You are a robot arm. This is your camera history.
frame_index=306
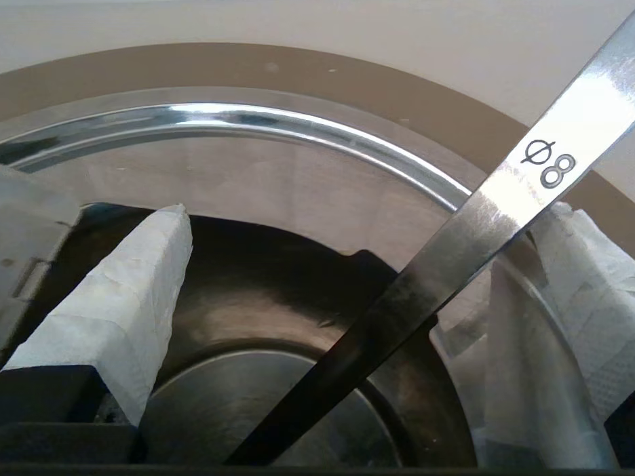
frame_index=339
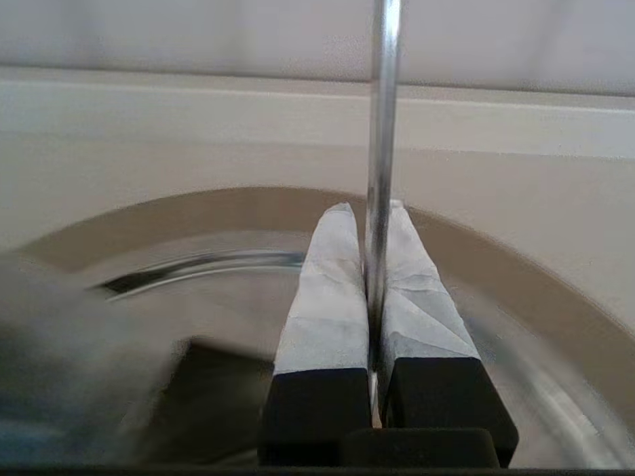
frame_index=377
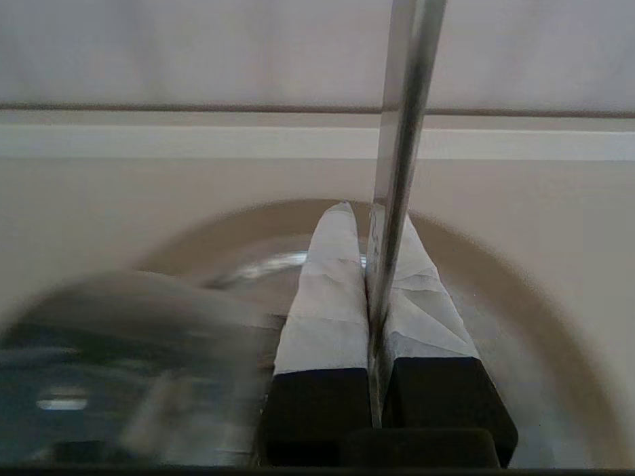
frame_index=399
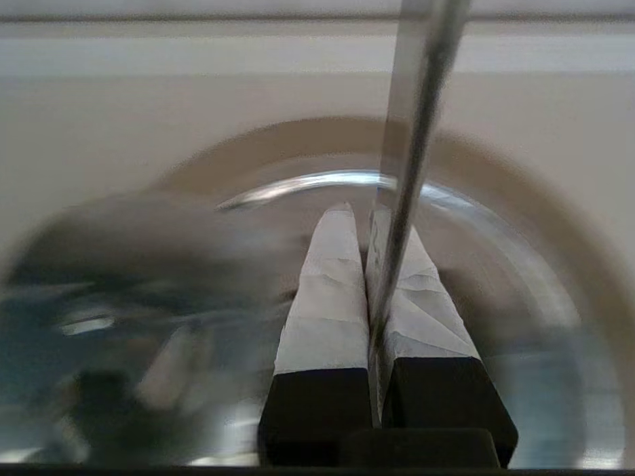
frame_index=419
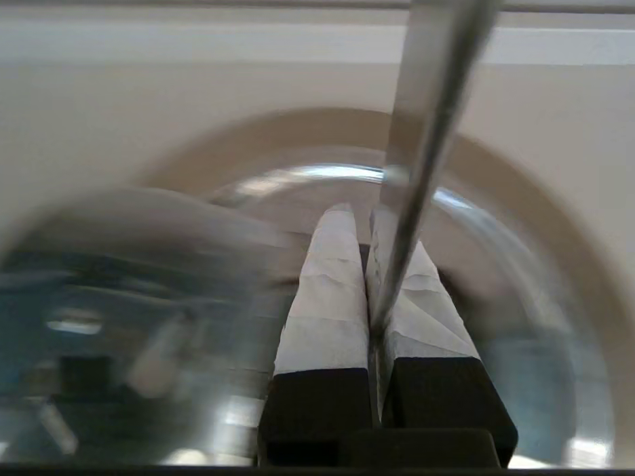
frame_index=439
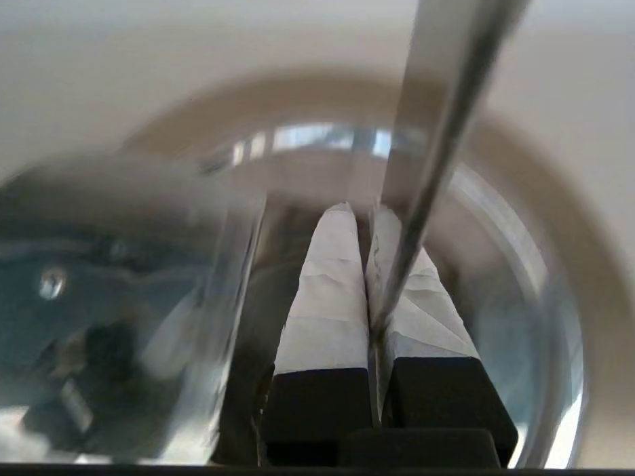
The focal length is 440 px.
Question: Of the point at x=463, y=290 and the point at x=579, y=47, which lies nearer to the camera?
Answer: The point at x=463, y=290.

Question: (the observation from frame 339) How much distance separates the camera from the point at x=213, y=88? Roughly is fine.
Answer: 24 centimeters.

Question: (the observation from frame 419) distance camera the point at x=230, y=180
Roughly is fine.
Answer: 27 centimeters.

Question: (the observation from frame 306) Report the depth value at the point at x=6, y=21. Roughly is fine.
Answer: 21 centimeters.

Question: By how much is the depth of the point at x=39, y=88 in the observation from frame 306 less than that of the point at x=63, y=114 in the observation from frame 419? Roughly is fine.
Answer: 9 centimeters.

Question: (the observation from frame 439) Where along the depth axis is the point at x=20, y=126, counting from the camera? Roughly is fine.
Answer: 26 centimeters.

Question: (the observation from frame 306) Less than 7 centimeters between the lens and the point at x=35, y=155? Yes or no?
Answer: No.

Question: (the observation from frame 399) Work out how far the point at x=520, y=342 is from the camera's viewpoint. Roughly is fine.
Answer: 24 centimeters.

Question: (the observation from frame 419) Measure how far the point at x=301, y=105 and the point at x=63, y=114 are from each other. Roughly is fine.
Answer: 15 centimeters.

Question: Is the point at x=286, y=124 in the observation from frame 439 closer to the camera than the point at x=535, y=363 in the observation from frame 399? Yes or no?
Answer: No.

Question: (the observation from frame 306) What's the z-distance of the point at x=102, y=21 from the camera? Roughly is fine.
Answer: 21 centimeters.

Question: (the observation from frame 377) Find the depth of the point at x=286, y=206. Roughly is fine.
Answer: 31 centimeters.

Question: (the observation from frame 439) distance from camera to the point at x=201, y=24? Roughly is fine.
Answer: 29 centimeters.

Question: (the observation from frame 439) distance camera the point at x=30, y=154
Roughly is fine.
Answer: 26 centimeters.

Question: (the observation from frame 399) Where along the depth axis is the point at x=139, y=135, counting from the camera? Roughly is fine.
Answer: 29 centimeters.

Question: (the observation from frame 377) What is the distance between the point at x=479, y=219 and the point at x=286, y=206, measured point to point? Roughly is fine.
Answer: 14 centimeters.

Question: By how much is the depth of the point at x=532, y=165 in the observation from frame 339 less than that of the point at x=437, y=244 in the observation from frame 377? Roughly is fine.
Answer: 6 centimeters.

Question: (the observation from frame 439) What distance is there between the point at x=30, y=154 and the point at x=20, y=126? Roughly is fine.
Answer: 2 centimeters.

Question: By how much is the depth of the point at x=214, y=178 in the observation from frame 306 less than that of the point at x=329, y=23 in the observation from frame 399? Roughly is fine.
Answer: 12 centimeters.

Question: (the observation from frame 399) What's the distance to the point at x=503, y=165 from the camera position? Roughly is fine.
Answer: 29 centimeters.

